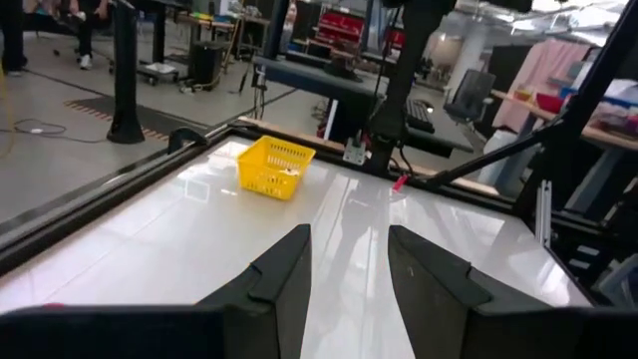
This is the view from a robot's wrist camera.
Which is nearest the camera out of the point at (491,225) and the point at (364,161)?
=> The point at (491,225)
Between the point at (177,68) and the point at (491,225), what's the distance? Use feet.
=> Approx. 15.6 ft
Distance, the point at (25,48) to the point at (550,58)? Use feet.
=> Approx. 21.0 ft
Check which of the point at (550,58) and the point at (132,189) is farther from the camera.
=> The point at (550,58)
